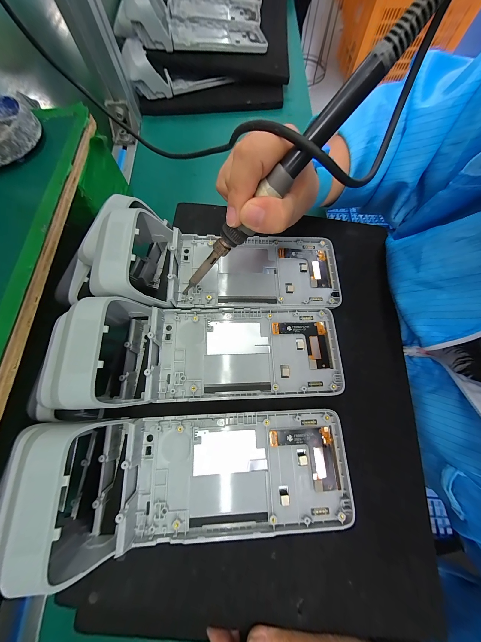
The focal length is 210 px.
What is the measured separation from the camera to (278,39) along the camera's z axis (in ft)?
1.330

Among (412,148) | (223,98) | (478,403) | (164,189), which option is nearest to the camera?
(478,403)

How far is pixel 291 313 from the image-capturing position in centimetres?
20.3

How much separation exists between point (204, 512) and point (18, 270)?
23.0 cm

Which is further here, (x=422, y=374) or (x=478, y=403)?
(x=422, y=374)

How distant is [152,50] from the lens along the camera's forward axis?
0.353 meters

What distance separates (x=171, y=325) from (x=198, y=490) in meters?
0.131

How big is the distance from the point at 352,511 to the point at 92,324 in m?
0.229

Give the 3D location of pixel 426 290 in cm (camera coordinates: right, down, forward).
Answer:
(15.2, -2.5, 17.4)

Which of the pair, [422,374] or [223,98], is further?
[223,98]

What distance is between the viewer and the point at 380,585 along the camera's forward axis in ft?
0.484

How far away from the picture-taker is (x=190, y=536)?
0.480 ft

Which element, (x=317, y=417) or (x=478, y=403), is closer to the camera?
(x=478, y=403)

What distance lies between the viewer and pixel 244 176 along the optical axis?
0.404 ft

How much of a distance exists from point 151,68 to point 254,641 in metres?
0.650

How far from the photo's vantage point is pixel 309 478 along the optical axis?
16.2 cm

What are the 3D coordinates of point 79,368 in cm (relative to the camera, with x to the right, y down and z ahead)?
(-10.4, 3.1, 13.8)

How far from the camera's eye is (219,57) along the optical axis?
372 mm

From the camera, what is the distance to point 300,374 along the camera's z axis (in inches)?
7.33

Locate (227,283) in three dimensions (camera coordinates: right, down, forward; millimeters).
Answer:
(-13, -37, 211)

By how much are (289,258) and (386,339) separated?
0.124 metres

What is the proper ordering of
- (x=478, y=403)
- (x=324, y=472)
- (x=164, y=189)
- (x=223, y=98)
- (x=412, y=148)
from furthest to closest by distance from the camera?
(x=223, y=98) > (x=164, y=189) > (x=412, y=148) > (x=324, y=472) > (x=478, y=403)

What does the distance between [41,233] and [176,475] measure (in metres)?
0.221
